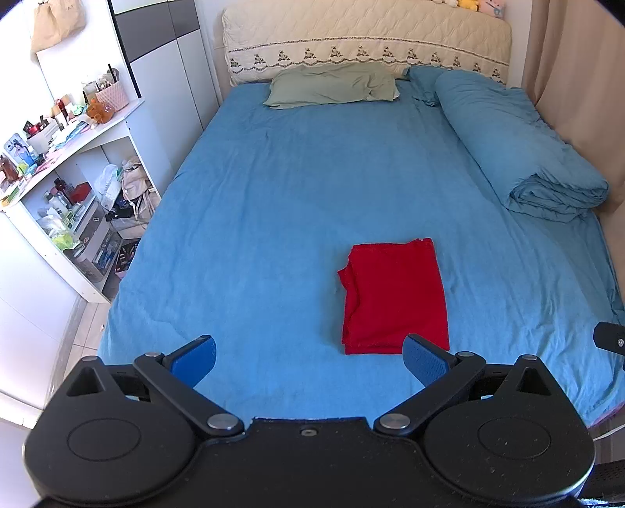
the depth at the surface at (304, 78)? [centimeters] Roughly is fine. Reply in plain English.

The surface at (304, 78) appears at a camera distance of 125 cm.

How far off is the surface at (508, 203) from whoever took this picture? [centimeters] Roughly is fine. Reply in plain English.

The surface at (508, 203) is at a depth of 73 cm.

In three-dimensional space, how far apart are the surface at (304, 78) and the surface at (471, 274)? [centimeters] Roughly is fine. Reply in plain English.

The estimated distance from the surface at (471, 274) to the surface at (304, 78) is 123 cm.

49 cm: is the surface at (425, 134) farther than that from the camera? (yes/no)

yes

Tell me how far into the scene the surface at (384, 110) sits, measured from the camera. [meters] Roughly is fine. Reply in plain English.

The distance between the lens and the surface at (384, 110) is 1.17 m.

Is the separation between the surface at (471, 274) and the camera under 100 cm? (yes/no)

yes

